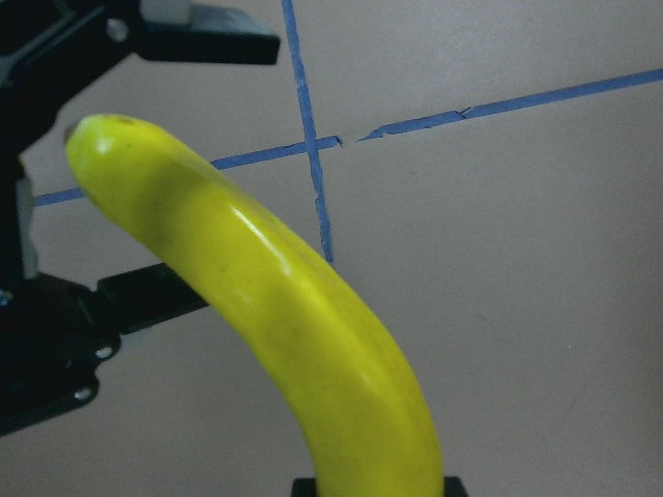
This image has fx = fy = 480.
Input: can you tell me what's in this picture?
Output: a shiny yellow banana, probably a fake one, is close to the camera beside black gripper parts, above a plain greyish surface marked with strips of tape.
Input: Give me the range from the camera to pixel (21, 215). Answer in inches.
Output: around 4.3 in
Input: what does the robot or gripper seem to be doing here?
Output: it looks like it's picking up or holding a banana.
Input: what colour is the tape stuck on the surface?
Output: the tape is blue.
